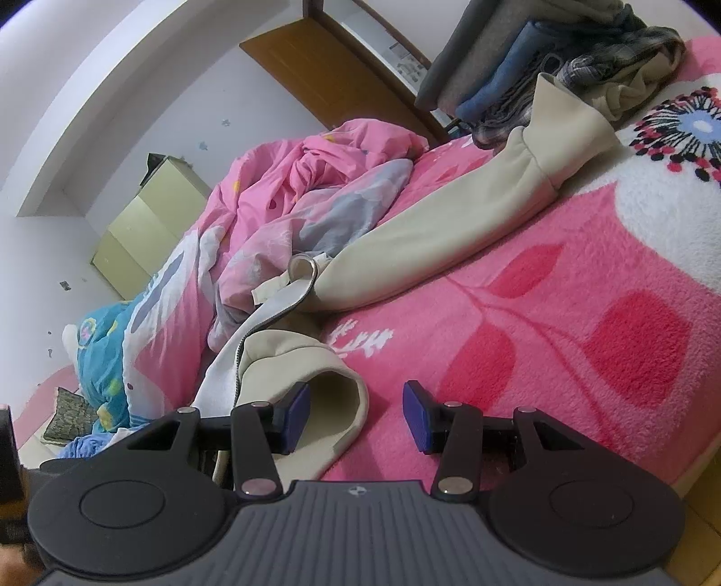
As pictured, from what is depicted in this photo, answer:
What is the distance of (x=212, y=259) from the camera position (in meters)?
0.768

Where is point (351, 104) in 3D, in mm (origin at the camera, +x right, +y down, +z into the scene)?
(-56, -1462, 2100)

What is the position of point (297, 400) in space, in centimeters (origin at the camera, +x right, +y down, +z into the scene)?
(-2.1, 3.1, 11.0)

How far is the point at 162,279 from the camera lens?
0.754m

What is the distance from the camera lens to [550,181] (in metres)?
0.183

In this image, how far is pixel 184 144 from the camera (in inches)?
86.39

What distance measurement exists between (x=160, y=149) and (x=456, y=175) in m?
2.667

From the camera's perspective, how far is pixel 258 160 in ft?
3.396

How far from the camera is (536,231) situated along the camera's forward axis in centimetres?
18.2

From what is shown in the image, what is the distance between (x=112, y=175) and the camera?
2.138 m

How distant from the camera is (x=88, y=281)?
6.091 feet

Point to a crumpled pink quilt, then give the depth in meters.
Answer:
(316,180), 0.955 meters

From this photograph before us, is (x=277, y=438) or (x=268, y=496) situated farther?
(x=277, y=438)

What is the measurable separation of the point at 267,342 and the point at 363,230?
42.8 centimetres

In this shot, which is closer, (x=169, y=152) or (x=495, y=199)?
(x=495, y=199)

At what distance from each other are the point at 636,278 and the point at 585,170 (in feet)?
0.388

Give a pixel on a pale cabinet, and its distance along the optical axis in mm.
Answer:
(149, 226), 1980 mm

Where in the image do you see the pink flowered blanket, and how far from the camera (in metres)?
[586, 316], 0.111 metres

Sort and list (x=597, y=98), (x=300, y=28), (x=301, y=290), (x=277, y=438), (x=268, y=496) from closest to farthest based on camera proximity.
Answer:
(x=268, y=496) → (x=277, y=438) → (x=597, y=98) → (x=301, y=290) → (x=300, y=28)

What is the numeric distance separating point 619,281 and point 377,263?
0.650ft
